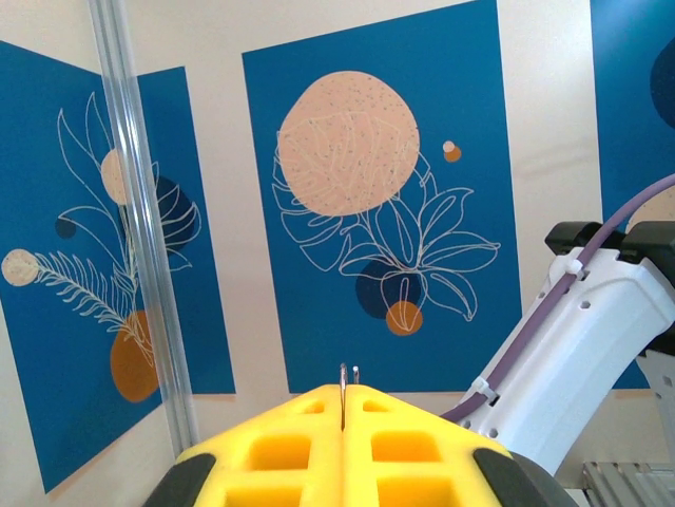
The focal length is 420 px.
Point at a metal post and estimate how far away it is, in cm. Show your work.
Position in the image: (138, 243)
Edge pixels: (129, 228), (161, 223)
Span in the image = √((161 − 129)² + (228 − 223)²) = 32 px
True span ≈ 5.7 cm
Depth = focal length × true span ÷ span in the image = 420 × 5.7 ÷ 32 = 74.8 cm
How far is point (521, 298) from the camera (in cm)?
66.2
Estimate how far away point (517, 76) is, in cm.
62.0
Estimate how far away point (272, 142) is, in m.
0.72
